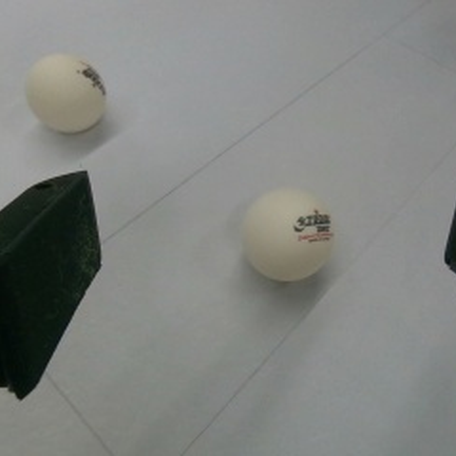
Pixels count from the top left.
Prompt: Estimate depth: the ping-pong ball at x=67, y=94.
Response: 204 millimeters, roughly.

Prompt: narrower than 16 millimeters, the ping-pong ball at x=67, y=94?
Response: no

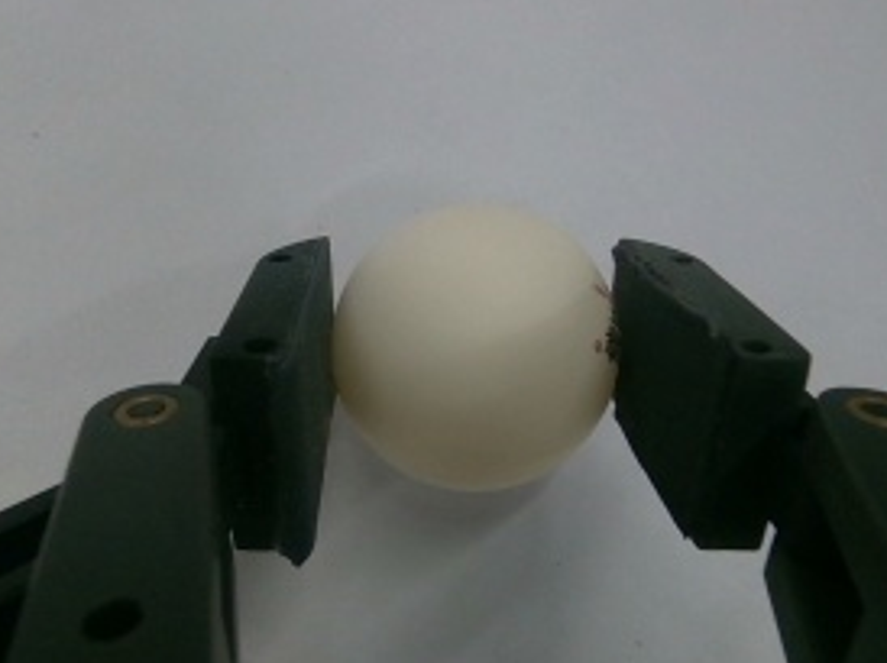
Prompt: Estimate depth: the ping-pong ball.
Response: 79 millimeters, roughly.

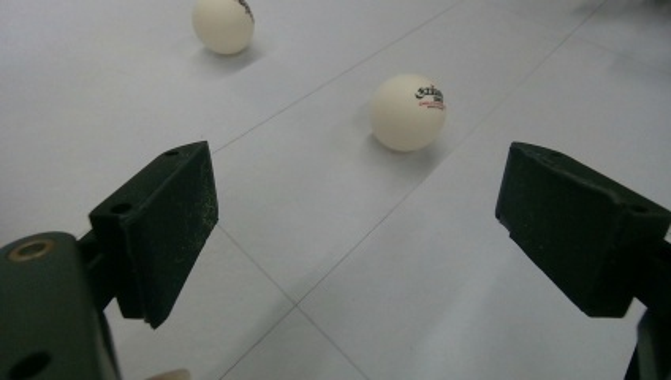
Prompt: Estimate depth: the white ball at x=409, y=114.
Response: 163 millimeters, roughly.

